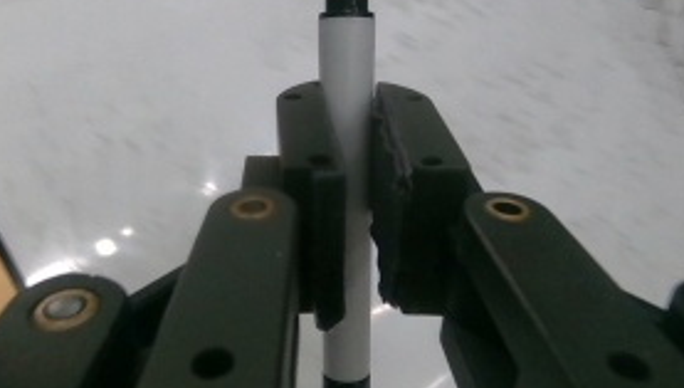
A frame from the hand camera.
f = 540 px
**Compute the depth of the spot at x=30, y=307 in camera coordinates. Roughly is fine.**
Maybe 6 cm.

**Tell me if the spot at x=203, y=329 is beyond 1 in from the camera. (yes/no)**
Yes

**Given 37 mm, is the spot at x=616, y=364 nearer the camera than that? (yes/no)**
No

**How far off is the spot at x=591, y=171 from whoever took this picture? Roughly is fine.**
Approximately 27 cm.

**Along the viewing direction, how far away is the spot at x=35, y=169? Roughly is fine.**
Its depth is about 17 cm.

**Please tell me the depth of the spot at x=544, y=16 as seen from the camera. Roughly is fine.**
About 27 cm.

